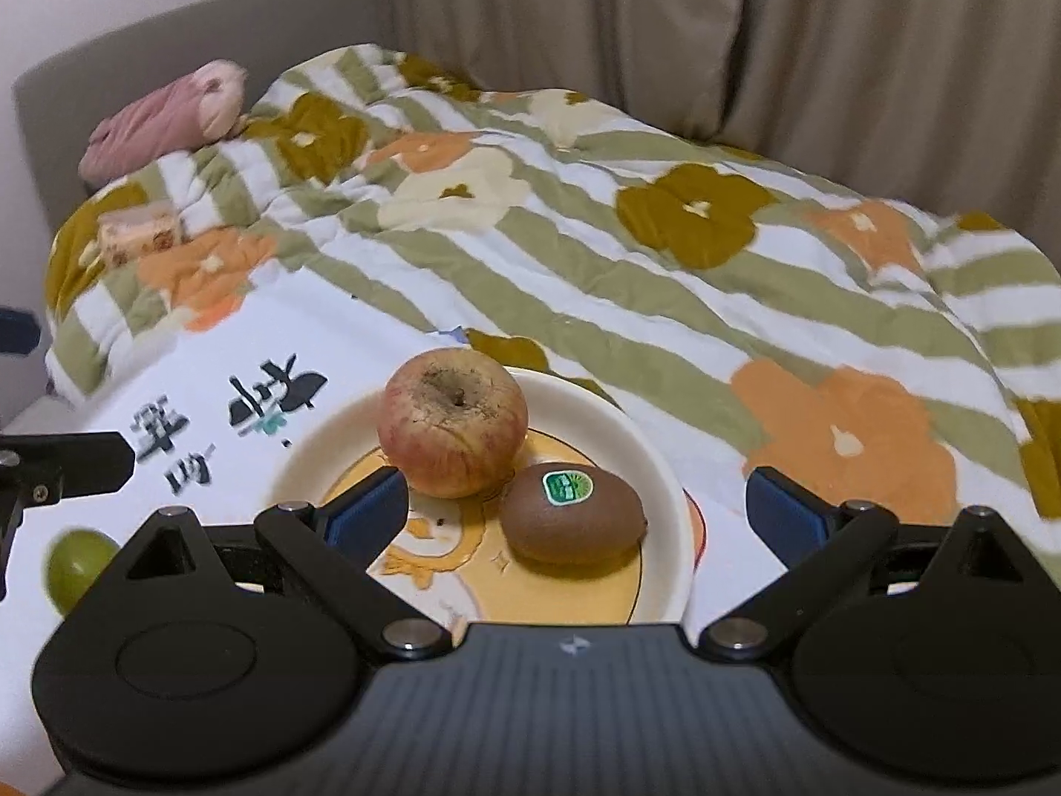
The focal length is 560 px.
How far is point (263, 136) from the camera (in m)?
0.953
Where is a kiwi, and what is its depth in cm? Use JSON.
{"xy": [575, 517], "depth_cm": 22.5}
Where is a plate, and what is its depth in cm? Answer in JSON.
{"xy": [659, 471], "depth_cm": 25.2}
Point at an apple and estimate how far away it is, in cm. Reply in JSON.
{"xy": [453, 431], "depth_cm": 23.1}
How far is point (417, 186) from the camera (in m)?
0.937
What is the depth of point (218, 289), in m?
0.717
